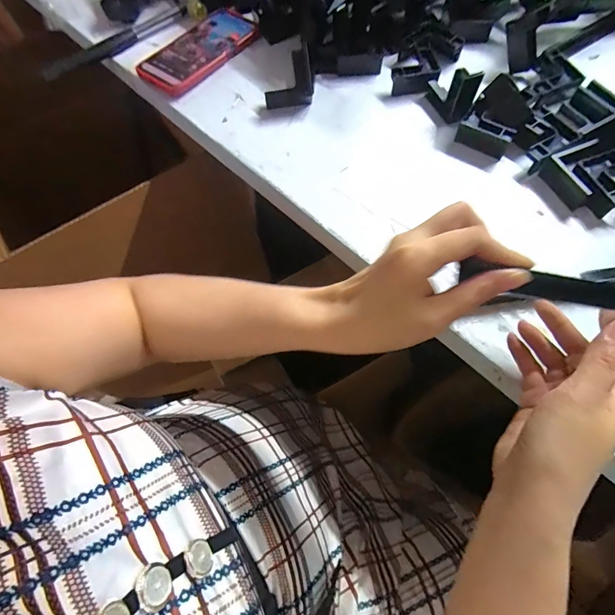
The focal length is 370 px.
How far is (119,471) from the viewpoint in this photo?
0.23 metres

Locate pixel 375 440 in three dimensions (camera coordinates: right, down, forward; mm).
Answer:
(131, 255, 714)

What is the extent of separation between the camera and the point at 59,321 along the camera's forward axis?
0.890 ft

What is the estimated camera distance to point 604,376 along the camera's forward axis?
8.35 inches

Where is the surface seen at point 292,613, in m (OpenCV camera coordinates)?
(-0.012, 0.265, 0.325)

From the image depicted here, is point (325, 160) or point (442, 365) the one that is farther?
point (442, 365)

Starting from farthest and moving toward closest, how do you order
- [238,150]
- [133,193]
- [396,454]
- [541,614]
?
[396,454] → [133,193] → [238,150] → [541,614]

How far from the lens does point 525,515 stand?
0.21m

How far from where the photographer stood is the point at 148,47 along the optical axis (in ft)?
1.66

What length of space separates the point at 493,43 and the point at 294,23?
262 millimetres

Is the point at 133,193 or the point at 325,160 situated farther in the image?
the point at 133,193

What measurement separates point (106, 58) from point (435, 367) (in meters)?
0.73

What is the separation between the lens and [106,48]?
0.51m

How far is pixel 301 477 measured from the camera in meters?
0.43

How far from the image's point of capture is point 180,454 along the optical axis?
28.8 centimetres

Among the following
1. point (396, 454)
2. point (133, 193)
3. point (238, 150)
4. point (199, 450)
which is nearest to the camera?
point (199, 450)

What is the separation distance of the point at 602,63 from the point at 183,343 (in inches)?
23.61

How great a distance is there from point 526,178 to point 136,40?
543mm

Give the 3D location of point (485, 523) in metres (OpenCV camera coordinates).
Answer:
(0.115, 0.139, 0.239)

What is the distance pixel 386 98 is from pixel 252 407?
16.53 inches

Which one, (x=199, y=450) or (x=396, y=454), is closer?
(x=199, y=450)

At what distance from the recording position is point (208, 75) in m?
0.48

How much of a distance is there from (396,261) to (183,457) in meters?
0.22
